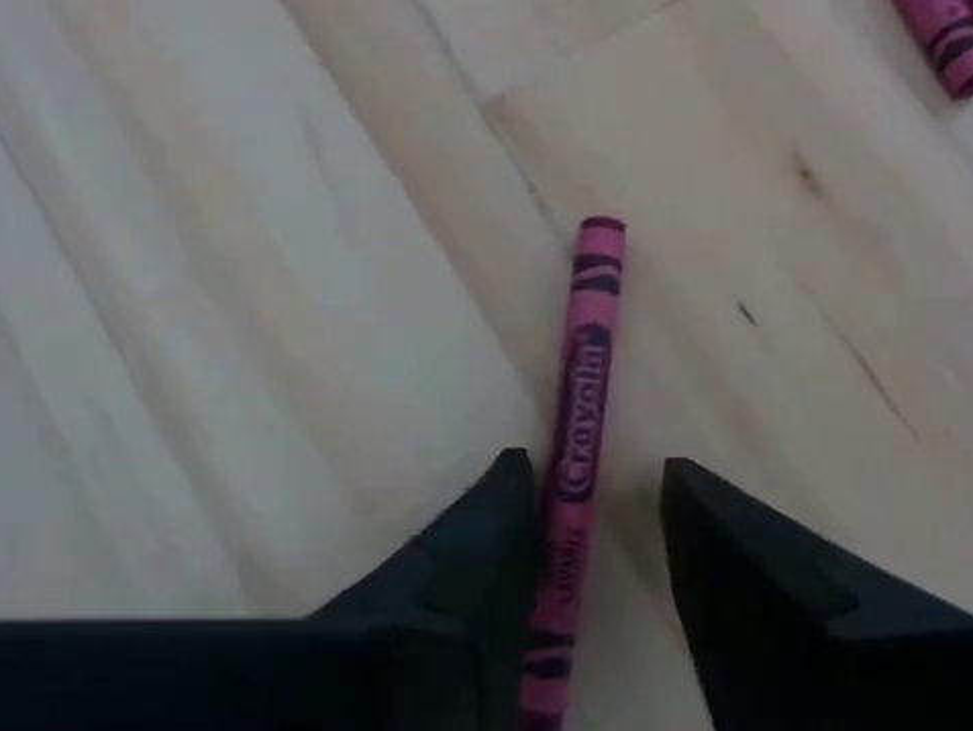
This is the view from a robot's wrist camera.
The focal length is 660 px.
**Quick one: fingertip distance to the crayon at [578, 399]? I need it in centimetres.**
1.5

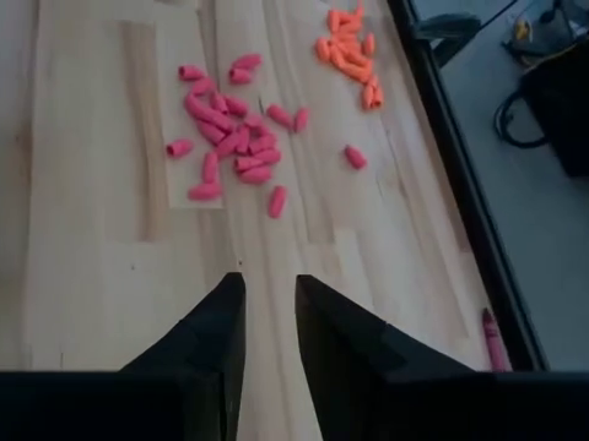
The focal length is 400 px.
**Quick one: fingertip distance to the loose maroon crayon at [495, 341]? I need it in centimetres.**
33.7

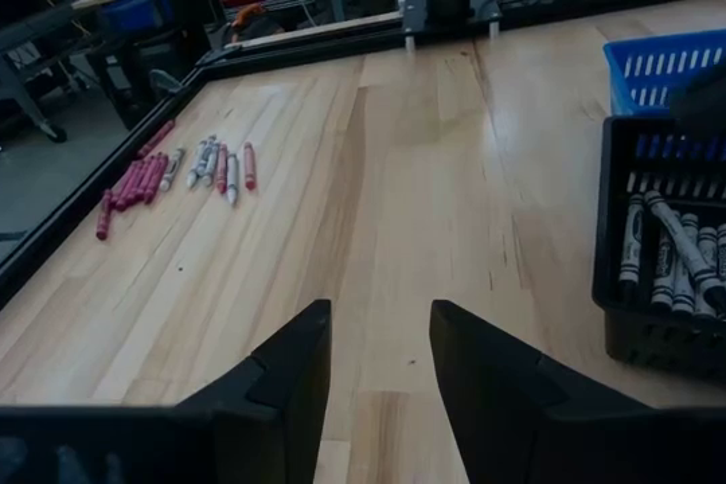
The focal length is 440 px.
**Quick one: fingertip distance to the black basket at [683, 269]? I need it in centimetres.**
19.6

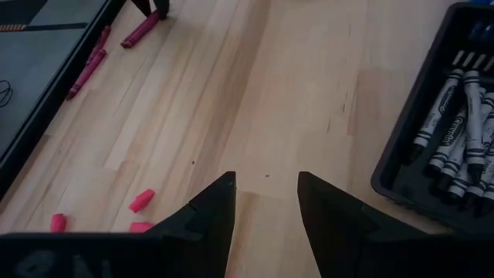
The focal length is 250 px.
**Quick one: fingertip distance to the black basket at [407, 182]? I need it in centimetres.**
13.2

